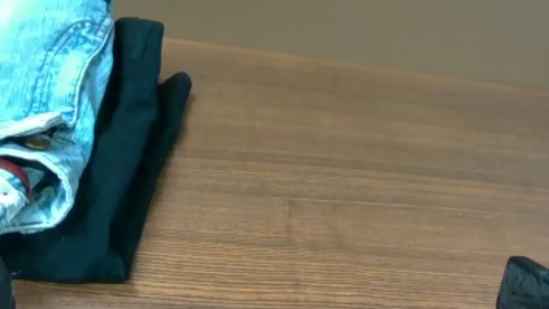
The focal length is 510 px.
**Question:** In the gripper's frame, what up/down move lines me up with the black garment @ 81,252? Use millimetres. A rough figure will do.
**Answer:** 128 mm down

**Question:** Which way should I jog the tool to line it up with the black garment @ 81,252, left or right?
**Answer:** left

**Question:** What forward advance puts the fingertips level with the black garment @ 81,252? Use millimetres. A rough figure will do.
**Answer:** 146 mm

